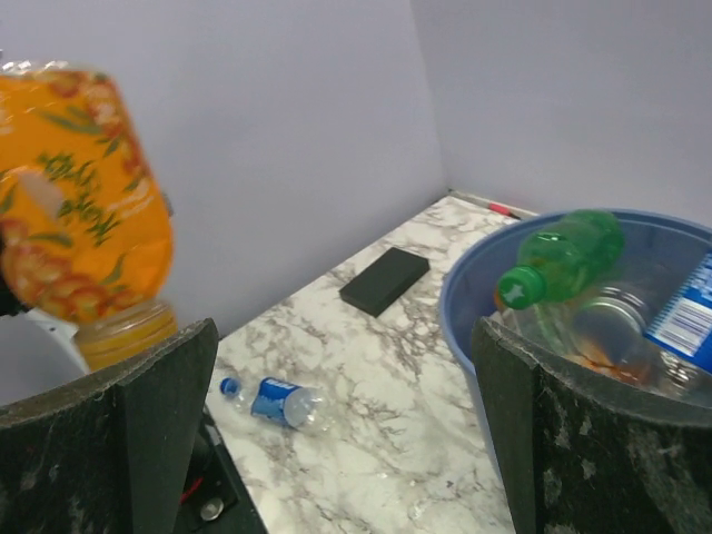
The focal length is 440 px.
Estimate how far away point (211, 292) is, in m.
0.871
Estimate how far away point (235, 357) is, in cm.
82.0
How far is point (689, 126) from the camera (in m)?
0.604
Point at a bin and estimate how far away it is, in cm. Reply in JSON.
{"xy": [675, 244], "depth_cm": 38.6}
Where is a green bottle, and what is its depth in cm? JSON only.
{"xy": [564, 255], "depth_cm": 34.2}
